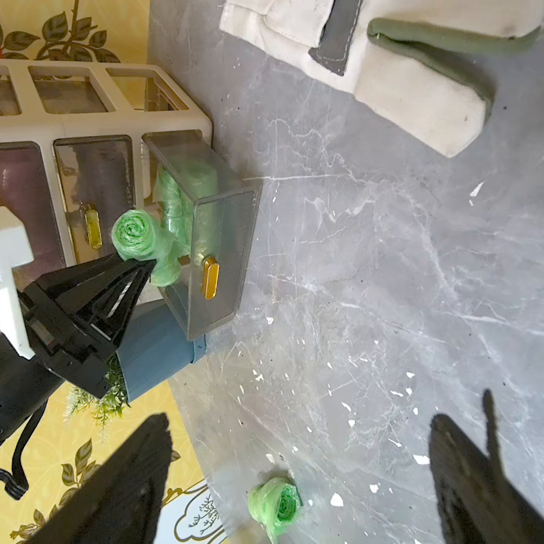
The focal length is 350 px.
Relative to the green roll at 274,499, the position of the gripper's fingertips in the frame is higher.
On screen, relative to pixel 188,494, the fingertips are higher.
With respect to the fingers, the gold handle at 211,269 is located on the left.
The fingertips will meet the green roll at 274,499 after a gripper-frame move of 2cm to the left, 36cm down and 18cm forward.
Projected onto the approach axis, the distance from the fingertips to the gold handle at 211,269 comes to 23cm.
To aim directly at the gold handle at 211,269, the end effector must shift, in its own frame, down.
